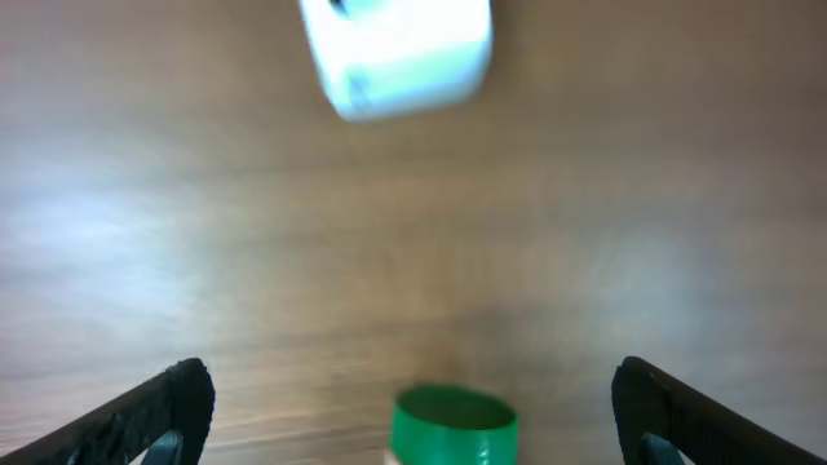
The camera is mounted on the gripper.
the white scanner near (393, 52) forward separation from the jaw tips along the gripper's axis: 15 cm
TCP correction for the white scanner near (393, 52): Left by 1 cm, up by 6 cm
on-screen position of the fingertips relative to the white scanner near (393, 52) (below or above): Below
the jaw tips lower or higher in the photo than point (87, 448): Higher
